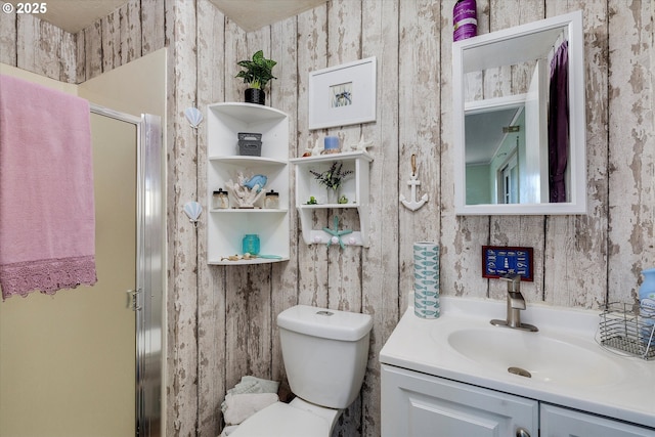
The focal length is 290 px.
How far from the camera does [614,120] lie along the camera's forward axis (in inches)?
38.9

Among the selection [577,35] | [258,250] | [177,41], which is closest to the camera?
[577,35]

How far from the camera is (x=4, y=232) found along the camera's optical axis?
0.79 metres

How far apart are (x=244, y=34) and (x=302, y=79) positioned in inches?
18.7

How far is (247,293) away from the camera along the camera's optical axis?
5.41 feet

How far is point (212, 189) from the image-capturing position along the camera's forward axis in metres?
1.43

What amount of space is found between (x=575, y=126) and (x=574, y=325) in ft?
2.23

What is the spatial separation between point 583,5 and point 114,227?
6.59 feet

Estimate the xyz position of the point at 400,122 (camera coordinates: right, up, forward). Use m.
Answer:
(0.33, 0.43, 1.31)

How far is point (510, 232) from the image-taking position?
1127 millimetres

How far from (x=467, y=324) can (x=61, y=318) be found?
171cm

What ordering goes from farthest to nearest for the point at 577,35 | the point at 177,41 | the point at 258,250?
the point at 258,250
the point at 177,41
the point at 577,35

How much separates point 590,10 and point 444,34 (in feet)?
1.56

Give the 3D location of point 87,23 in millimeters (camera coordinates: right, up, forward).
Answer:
(-1337, 1089, 1622)

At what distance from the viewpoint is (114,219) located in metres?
1.26

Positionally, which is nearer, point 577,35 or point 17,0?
point 577,35

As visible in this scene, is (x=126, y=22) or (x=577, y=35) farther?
(x=126, y=22)

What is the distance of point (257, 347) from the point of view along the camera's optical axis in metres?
1.66

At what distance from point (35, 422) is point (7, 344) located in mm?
353

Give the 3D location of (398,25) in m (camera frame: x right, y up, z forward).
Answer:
(0.32, 0.87, 1.32)

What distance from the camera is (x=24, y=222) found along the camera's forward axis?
0.84 meters

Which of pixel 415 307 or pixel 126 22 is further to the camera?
pixel 126 22

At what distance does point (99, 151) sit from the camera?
121 cm
